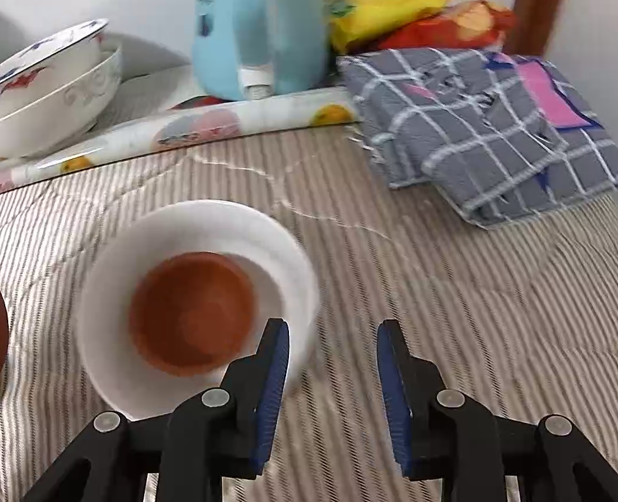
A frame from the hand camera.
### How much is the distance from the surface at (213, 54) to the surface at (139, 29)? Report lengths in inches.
Around 6.7 in.

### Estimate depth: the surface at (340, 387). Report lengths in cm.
Approximately 19.6 cm.

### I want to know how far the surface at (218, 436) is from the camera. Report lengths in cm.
7.0 cm, roughly.

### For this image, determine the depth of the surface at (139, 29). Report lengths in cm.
Looks like 36.3 cm.

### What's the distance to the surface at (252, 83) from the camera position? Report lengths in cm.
30.8 cm, roughly.

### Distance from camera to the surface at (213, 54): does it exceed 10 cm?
yes

